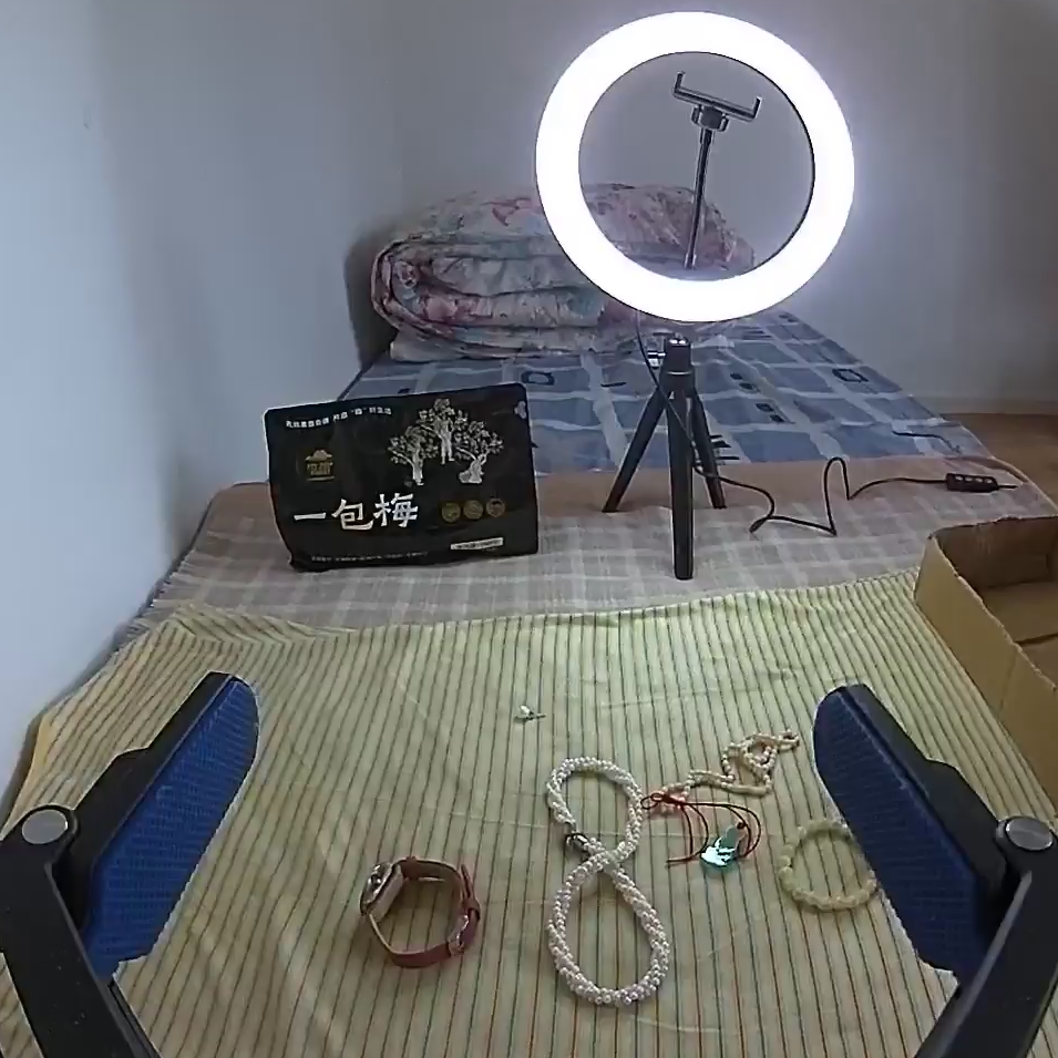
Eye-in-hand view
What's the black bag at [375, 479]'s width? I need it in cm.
14.5 cm.
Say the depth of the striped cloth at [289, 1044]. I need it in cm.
21.9 cm.
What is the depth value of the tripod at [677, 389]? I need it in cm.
57.9 cm.
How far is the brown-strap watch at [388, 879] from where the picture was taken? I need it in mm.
294 mm.
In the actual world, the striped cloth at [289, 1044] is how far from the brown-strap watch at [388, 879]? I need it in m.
0.103 m.
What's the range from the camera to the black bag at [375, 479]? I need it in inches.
23.1 in.
